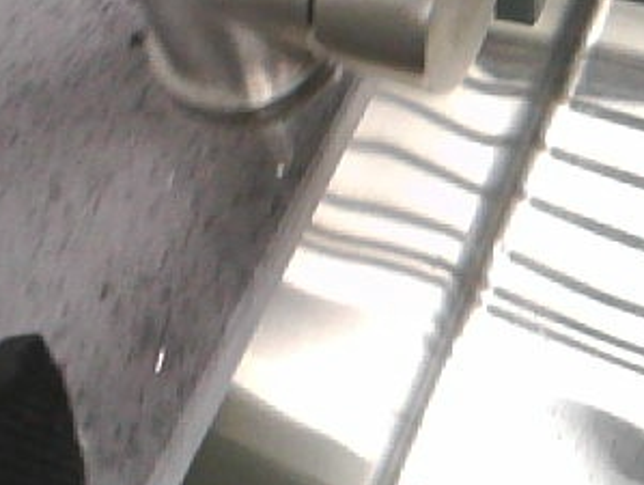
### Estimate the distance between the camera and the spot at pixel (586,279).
44.3 centimeters

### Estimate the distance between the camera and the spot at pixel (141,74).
29.8 centimeters

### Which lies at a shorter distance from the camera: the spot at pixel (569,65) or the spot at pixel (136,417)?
the spot at pixel (136,417)

